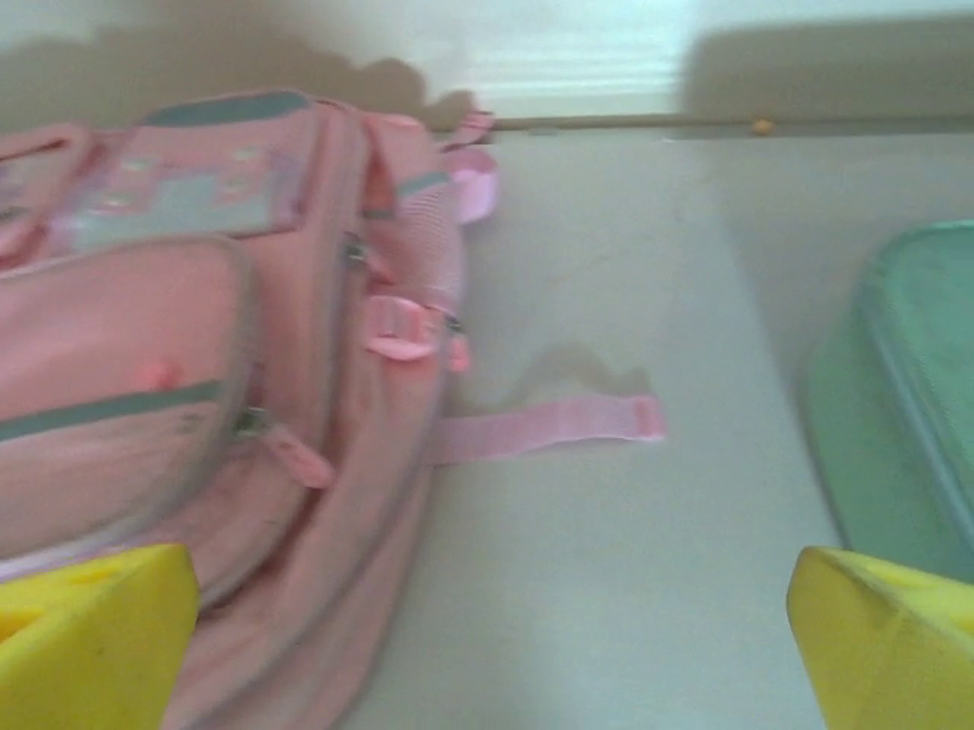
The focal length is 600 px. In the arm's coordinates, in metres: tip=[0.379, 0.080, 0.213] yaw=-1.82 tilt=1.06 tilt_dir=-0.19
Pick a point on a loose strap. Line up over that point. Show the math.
Loose strap: pixel (548, 428)
Spot straight below the gripper: (539, 693)
Gap right in the picture ≈ 0.010 m
Gap up in the picture ≈ 0.126 m
Picture right, in the arm's axes = (cos(yaw), sin(yaw)) = (cos(-1.82), sin(-1.82)) = (-0.247, -0.969)
Picture up, in the arm's axes = (-sin(yaw), cos(yaw)) = (0.969, -0.247)
Move = gap right * picture right + gap up * picture up = 0.010 * (-0.247, -0.969) + 0.126 * (0.969, -0.247) = (0.120, -0.041) m
Goal = tip + move = (0.379, 0.080) + (0.120, -0.041) = (0.499, 0.039) m
Distance to move = sqrt(0.120^2 + (-0.041)^2) = 0.127 m
Lined up to begin with (within 0.02 m)? 0.127 >= 0.02, so no
